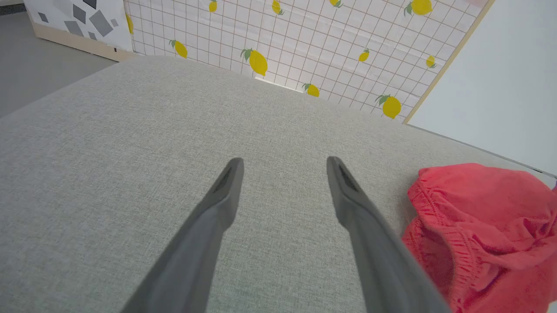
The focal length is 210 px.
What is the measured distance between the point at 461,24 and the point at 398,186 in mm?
777

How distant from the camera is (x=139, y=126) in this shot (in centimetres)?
23.8

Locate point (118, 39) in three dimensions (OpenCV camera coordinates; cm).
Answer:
(-70.4, -48.5, 92.3)

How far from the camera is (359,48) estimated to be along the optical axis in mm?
779

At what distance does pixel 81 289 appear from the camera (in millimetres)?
126

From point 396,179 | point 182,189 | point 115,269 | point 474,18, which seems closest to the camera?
point 115,269

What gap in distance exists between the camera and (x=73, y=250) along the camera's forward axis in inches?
5.52

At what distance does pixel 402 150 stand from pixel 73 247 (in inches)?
15.23

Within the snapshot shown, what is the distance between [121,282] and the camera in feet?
0.44

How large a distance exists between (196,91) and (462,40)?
2.938ft

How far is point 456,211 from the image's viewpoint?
0.19 meters

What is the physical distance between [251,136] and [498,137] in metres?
1.44

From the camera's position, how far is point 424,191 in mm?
208

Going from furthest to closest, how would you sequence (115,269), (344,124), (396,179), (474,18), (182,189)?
1. (474,18)
2. (344,124)
3. (396,179)
4. (182,189)
5. (115,269)

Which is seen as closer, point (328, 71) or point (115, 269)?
point (115, 269)

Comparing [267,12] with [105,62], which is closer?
[267,12]

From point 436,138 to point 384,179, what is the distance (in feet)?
0.80

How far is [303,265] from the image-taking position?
166 millimetres

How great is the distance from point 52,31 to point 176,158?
134.7 centimetres

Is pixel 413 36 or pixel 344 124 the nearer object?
pixel 344 124

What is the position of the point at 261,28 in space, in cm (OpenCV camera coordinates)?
(-5.8, -45.2, 79.4)

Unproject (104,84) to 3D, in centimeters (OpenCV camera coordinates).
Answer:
(-24.3, -9.0, 29.4)

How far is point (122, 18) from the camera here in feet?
2.81
